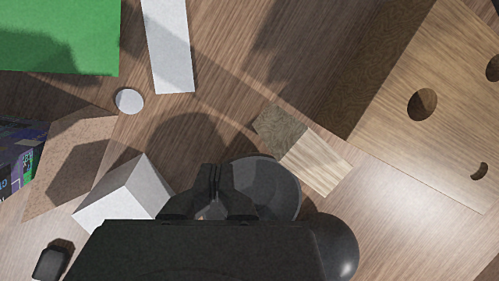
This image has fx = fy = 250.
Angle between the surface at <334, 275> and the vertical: 82°
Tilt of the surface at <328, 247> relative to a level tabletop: 48°
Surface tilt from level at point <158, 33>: 0°
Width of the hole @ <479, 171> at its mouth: 1.7 centimetres
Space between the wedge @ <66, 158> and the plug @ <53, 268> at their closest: 6.1 centimetres
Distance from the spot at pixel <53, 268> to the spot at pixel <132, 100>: 16.8 centimetres
